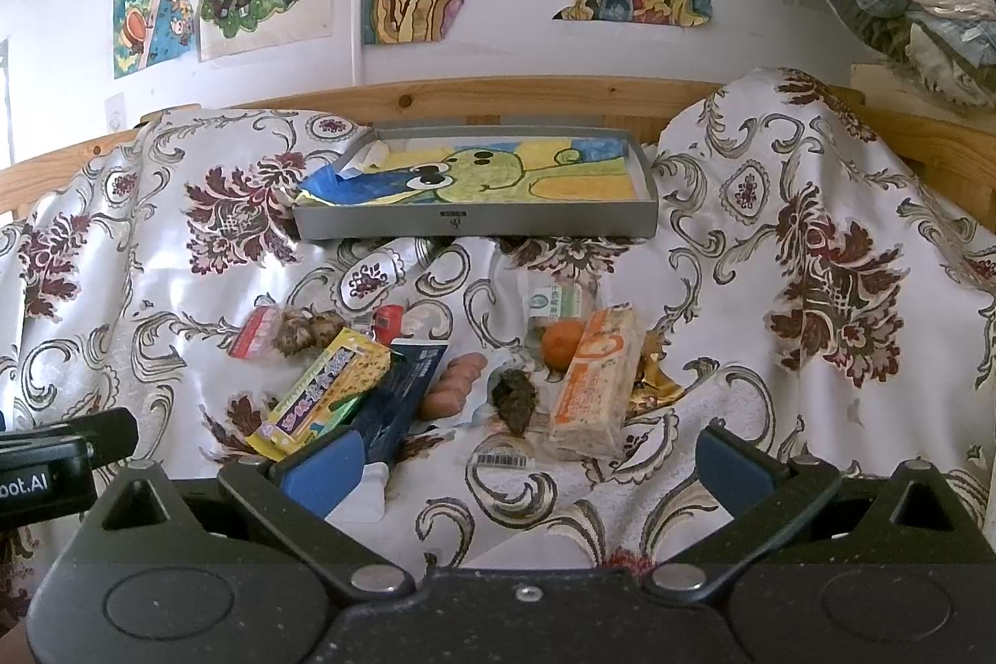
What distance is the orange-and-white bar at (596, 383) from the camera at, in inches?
The orange-and-white bar at (596, 383) sits about 11.3 in away.
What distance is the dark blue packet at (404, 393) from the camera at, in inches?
The dark blue packet at (404, 393) sits about 12.3 in away.
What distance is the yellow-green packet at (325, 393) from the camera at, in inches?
The yellow-green packet at (325, 393) sits about 11.9 in away.
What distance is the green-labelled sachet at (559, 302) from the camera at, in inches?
The green-labelled sachet at (559, 302) sits about 15.6 in away.
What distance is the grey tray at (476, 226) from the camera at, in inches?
The grey tray at (476, 226) sits about 17.9 in away.
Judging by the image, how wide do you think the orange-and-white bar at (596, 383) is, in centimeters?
Looks like 4.0 cm.
